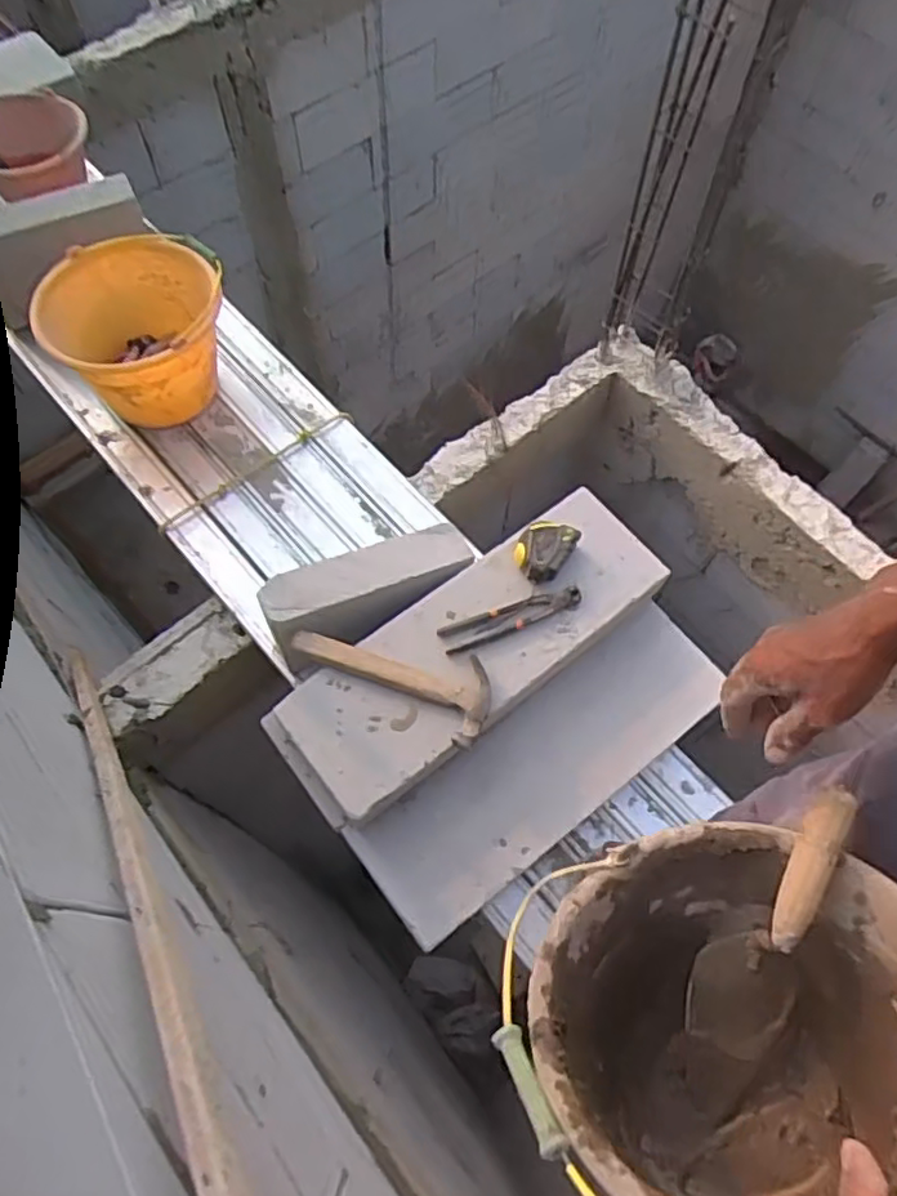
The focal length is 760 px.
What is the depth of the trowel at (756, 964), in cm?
59.3
